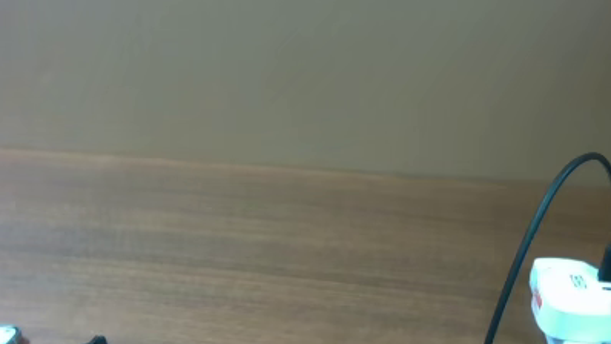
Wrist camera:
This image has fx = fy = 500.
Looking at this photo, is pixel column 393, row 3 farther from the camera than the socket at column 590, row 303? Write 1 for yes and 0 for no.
1
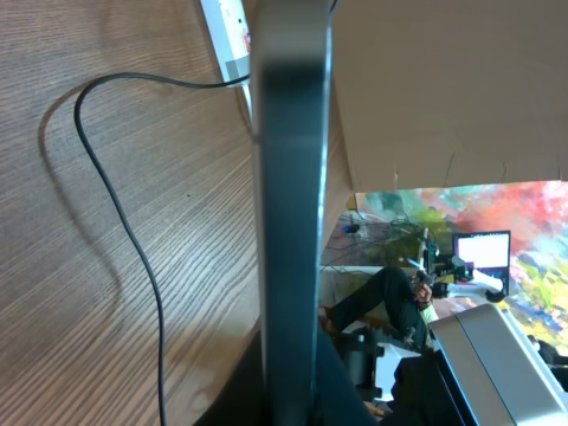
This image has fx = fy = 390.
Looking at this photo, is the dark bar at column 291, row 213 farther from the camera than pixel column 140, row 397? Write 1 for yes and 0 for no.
0
